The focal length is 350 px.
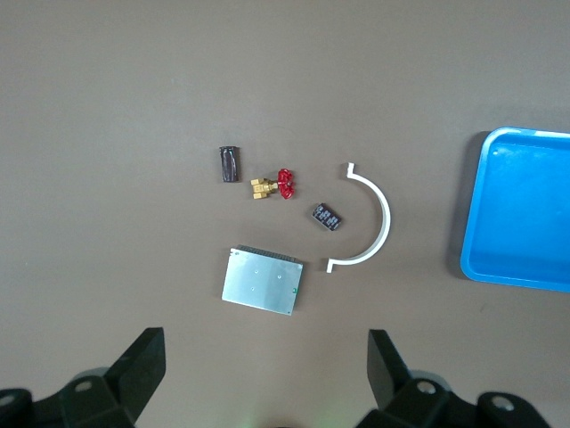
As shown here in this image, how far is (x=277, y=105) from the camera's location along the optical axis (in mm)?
604

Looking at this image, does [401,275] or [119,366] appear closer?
[119,366]

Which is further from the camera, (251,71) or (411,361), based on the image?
(411,361)

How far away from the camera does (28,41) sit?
61.1 centimetres

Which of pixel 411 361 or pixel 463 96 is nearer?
pixel 463 96

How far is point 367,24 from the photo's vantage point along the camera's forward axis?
57.6cm

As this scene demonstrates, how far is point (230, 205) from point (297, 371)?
0.349 m

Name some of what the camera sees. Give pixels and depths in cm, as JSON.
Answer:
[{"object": "blue tray", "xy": [521, 205], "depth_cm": 60.3}, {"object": "capacitor", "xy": [230, 165], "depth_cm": 60.2}]

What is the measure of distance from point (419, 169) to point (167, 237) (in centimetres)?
47.7

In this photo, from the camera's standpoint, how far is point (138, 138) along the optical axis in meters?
0.626

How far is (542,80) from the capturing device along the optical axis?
57.3 centimetres

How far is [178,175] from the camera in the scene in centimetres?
63.2

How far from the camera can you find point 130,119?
2.039ft

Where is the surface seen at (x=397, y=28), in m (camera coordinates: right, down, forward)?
(0.184, -0.316, 0.574)

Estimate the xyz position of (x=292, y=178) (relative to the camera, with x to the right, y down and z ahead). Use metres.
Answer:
(0.008, -0.070, 0.621)

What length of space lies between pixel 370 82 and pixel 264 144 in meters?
0.213

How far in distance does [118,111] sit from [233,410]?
24.38 inches

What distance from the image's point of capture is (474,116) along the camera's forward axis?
1.928 ft
